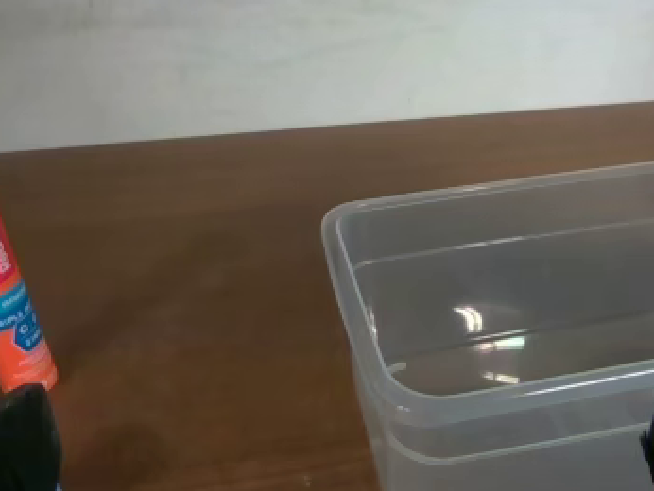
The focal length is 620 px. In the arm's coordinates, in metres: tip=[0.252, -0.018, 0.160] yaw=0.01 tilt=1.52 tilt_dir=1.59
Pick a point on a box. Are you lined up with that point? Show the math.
Box: pixel (543, 291)
Spot straight below the gripper: below the image
Offset right in the image ≈ 0.099 m
Offset up in the image ≈ 0.210 m
Image right, in the arm's axes = (cos(yaw), sin(yaw)) = (cos(0.01), sin(0.01)) = (1.000, 0.010)
Image up, in the arm's axes = (-sin(yaw), cos(yaw)) = (-0.010, 1.000)
Move = offset right × image right + offset up × image up = 0.099 × (1.000, 0.010) + 0.210 × (-0.010, 1.000) = (0.097, 0.211) m
Goal = tip + move = (0.252, -0.018) + (0.097, 0.211) = (0.349, 0.193) m
Length of the move = √(0.097² + 0.211²) = 0.232 m
Lined up (within 0.02 m)? 0.232 ≥ 0.02, so no
